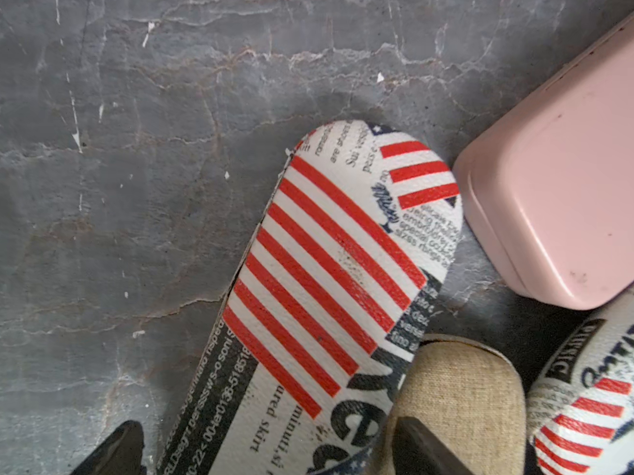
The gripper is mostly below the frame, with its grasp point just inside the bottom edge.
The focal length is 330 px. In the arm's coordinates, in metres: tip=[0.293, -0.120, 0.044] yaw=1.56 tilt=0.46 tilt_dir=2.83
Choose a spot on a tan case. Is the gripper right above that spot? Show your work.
Tan case: at (459, 385)
Where the gripper would land: (269, 442)
Error right in the image ~ 0.066 m
Error up in the image ~ 0.011 m
Image right, in the arm's axes = (cos(yaw), sin(yaw)) = (cos(1.56), sin(1.56)) = (0.011, 1.000)
Image up, in the arm's axes = (-sin(yaw), cos(yaw)) = (-1.000, 0.011)
Move = error right * image right + error up * image up = 0.066 * (0.011, 1.000) + 0.011 * (-1.000, 0.011) = (-0.010, 0.066) m
Goal = tip + move = (0.293, -0.120) + (-0.010, 0.066) = (0.283, -0.054) m
Distance to move = sqrt((-0.010)**2 + 0.066**2) = 0.067 m
Lined up (within 0.02 m)? 0.067 >= 0.02, so no
